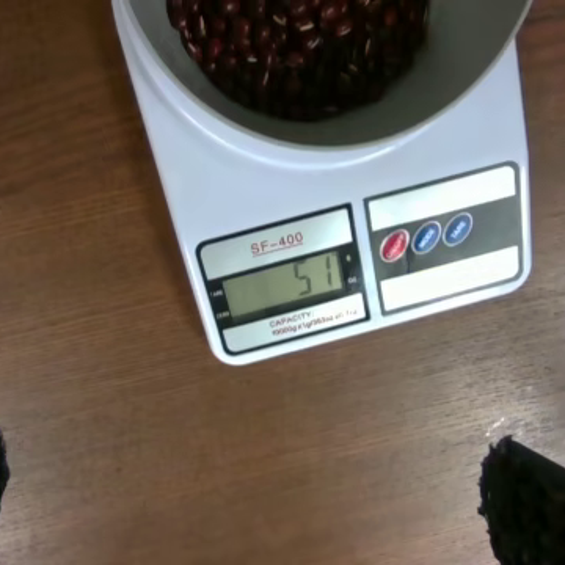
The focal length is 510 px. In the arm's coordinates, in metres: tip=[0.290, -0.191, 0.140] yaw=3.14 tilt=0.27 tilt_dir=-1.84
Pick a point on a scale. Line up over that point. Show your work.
Scale: pixel (441, 173)
Going straight down, the gripper lands at: (229, 302)
Offset right in the picture ≈ 0.089 m
Offset up in the picture ≈ 0.056 m
Picture right, in the arm's axes = (cos(yaw), sin(yaw)) = (cos(3.14), sin(3.14)) = (-1.000, 0.002)
Picture up, in the arm's axes = (-sin(yaw), cos(yaw)) = (-0.002, -1.000)
Move = offset right × picture right + offset up × picture up = 0.089 × (-1.000, 0.002) + 0.056 × (-0.002, -1.000) = (-0.089, -0.056) m
Goal = tip + move = (0.290, -0.191) + (-0.089, -0.056) = (0.201, -0.247) m
Distance to move = √((-0.089)² + (-0.056)²) = 0.105 m
Lined up before moving (within 0.02 m)? 0.105 ≥ 0.02, so no
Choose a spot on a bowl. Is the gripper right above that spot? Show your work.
Bowl: pixel (465, 71)
Going straight down, the gripper lands at: (229, 302)
Offset right in the picture ≈ 0.069 m
Offset up in the picture ≈ 0.085 m
Picture right, in the arm's axes = (cos(yaw), sin(yaw)) = (cos(3.14), sin(3.14)) = (-1.000, 0.002)
Picture up, in the arm's axes = (-sin(yaw), cos(yaw)) = (-0.002, -1.000)
Move = offset right × picture right + offset up × picture up = 0.069 × (-1.000, 0.002) + 0.085 × (-0.002, -1.000) = (-0.069, -0.085) m
Goal = tip + move = (0.290, -0.191) + (-0.069, -0.085) = (0.221, -0.276) m
Distance to move = √((-0.069)² + (-0.085)²) = 0.109 m
Lined up (within 0.02 m)? 0.109 ≥ 0.02, so no
